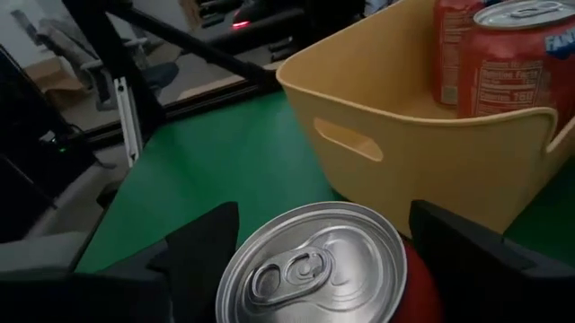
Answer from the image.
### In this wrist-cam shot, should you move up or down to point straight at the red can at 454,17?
In the picture, up.

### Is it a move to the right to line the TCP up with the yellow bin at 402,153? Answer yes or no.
Yes.

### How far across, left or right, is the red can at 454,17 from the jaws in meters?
Looks like 0.140 m to the right.

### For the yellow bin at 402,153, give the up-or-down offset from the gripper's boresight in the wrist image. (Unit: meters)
Move 0.007 m up.

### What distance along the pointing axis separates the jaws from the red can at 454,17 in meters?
Roughly 0.200 m.

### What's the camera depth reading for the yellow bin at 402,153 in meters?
I'd say 0.153 m.

